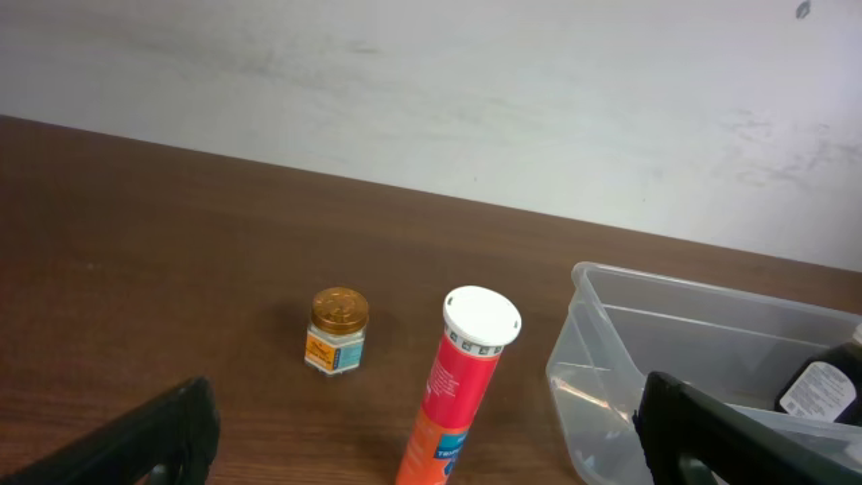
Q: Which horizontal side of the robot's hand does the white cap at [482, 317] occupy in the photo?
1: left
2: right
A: 2
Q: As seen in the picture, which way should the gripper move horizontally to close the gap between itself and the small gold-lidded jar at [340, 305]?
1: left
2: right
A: 1
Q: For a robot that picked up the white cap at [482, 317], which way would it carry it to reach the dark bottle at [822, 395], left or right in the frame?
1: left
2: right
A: 2
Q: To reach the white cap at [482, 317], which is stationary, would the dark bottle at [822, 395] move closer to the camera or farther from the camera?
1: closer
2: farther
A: 1
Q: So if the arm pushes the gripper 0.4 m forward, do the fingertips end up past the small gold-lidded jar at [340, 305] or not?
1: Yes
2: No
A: 1
